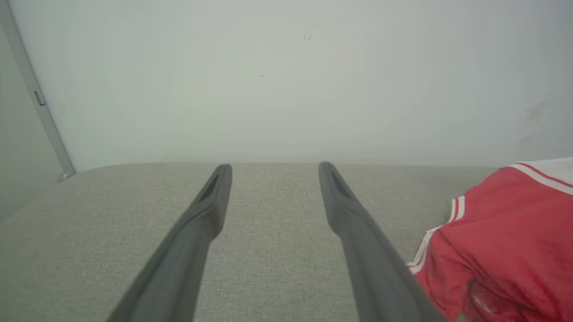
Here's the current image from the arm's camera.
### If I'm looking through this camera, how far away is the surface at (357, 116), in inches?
23.4 in

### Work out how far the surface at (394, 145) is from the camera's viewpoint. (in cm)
63.9 cm

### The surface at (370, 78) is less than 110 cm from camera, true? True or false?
true

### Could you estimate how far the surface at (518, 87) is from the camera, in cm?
58.8 cm

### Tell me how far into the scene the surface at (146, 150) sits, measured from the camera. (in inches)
23.9 in

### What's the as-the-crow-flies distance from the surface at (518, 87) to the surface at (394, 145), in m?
0.389 m

